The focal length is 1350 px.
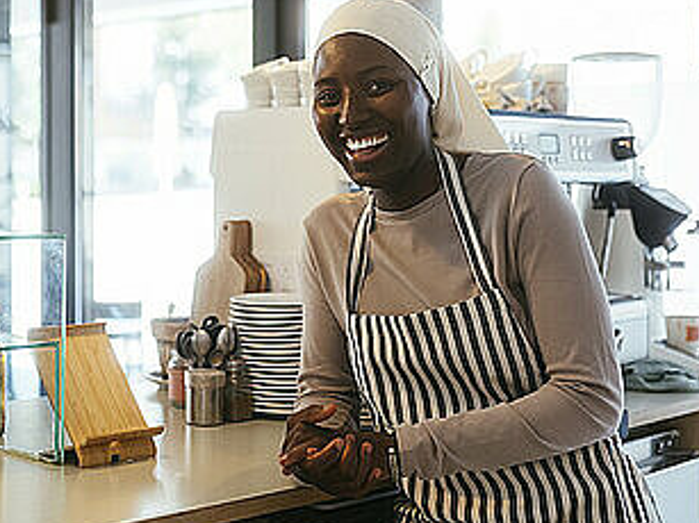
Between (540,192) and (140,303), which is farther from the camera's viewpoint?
(140,303)

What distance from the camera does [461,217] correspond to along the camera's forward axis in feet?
6.21

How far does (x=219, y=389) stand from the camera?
2.33m

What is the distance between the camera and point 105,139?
4.43m

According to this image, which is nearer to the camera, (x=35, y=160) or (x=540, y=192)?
(x=540, y=192)

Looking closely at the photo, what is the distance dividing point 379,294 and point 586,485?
388 mm

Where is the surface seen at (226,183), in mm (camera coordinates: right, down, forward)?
(-261, -167, 2848)

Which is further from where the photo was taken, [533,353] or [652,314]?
[652,314]

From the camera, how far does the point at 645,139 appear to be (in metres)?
3.12

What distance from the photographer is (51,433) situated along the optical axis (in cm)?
205

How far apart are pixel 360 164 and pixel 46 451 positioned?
2.12 ft

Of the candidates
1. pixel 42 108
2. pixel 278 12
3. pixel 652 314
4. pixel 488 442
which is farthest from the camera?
pixel 42 108

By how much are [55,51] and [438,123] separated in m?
2.85

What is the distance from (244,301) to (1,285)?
22.5 inches

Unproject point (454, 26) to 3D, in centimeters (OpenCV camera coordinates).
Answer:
(28, -63, 358)

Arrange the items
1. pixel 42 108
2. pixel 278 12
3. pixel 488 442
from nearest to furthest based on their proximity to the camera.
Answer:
pixel 488 442 → pixel 278 12 → pixel 42 108

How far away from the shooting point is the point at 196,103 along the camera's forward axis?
4.17 metres

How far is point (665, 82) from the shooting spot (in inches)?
124

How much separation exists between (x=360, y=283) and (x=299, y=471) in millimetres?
310

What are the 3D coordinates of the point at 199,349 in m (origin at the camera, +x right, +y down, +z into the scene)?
(-0.27, 0.15, 2.38)

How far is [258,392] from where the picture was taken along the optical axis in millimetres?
2405

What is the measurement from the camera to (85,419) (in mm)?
1990

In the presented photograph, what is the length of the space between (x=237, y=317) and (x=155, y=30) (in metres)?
2.07
